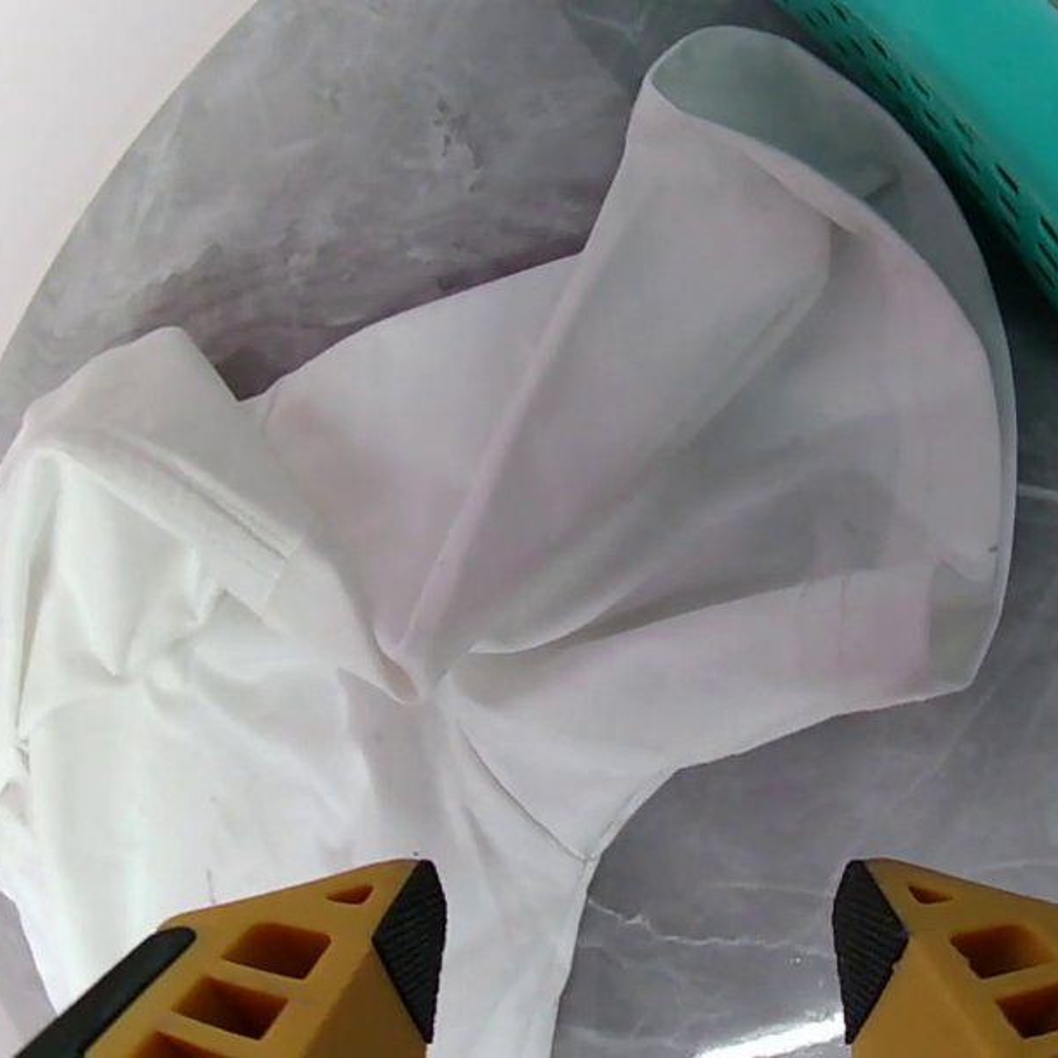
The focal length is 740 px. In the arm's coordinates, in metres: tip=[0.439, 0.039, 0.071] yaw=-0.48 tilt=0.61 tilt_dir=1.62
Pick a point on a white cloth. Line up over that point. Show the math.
White cloth: pixel (656, 502)
Going straight down, the gripper lands at: (745, 777)
Error right in the image ≈ -0.015 m
Error up in the image ≈ 0.057 m
Image right, in the arm's axes = (cos(yaw), sin(yaw)) = (cos(-0.48), sin(-0.48)) = (0.887, -0.462)
Image up, in the arm's axes = (-sin(yaw), cos(yaw)) = (0.462, 0.887)
Move = error right · image right + error up · image up = -0.015 · (0.887, -0.462) + 0.057 · (0.462, 0.887) = (0.013, 0.057) m
New position = tip + move = (0.439, 0.039) + (0.013, 0.057) = (0.452, 0.096) m
Length of the move = √(0.013² + 0.057²) = 0.058 m
Lined up before moving (within 0.02 m)? 0.058 ≥ 0.02, so no
